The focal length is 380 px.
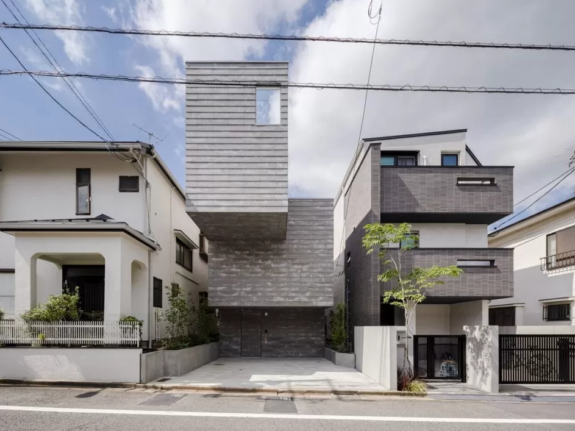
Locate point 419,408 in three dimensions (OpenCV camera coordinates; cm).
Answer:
(278, 407, 818)

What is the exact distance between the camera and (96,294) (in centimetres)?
1253

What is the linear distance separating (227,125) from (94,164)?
16.7 ft

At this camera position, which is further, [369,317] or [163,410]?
[369,317]

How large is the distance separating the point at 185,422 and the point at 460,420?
16.7ft

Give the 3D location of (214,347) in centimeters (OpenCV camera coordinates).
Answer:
(-304, 550, 1593)

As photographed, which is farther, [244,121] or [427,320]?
[427,320]

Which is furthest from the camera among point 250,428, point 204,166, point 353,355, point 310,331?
point 310,331

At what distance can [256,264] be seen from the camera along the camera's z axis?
14901 mm

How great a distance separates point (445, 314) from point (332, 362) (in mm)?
4934

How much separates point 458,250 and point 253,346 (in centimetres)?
970

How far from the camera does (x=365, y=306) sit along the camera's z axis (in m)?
13.7

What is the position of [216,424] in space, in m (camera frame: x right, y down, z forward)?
(-1.23, 3.60, 6.59)

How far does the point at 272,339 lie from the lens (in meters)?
17.5

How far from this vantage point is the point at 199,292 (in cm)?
2007

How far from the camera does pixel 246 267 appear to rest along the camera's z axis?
1486 cm

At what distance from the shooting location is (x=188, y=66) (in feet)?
37.2

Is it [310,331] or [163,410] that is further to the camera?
[310,331]

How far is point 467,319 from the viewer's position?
14521 millimetres

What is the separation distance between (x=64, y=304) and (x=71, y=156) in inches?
215

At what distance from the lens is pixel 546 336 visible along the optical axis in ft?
33.8

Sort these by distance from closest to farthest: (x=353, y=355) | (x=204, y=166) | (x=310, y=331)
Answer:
(x=204, y=166) → (x=353, y=355) → (x=310, y=331)

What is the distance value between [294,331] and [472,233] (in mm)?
8588
